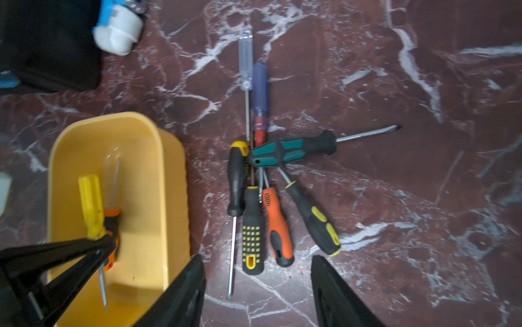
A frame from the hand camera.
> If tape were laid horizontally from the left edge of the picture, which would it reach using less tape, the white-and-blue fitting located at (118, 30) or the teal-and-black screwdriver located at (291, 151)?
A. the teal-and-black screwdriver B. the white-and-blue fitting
B
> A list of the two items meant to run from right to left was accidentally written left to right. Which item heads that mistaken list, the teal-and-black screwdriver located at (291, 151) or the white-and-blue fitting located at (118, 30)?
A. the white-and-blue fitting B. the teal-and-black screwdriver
A
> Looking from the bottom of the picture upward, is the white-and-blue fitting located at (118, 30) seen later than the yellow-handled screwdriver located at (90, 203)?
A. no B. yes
B
